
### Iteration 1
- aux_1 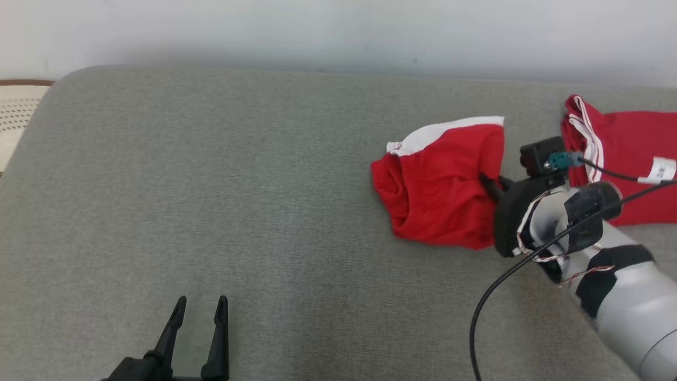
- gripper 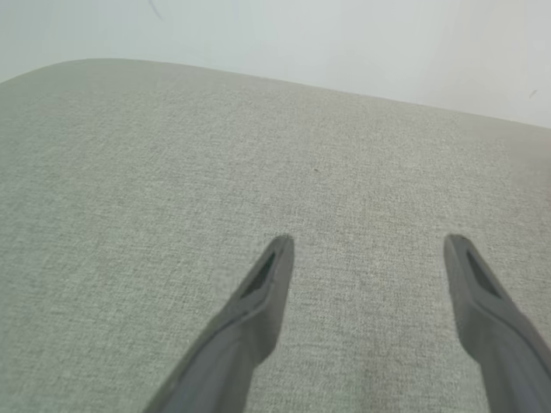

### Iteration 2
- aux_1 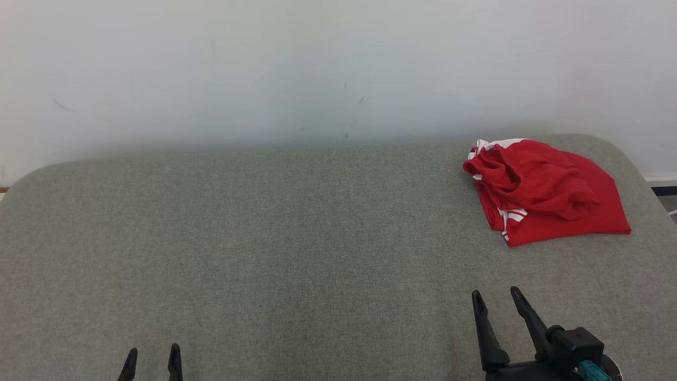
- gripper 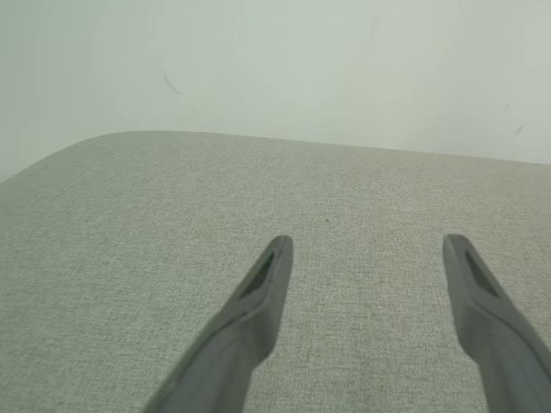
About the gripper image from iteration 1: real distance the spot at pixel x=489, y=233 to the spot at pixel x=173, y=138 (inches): 8.4
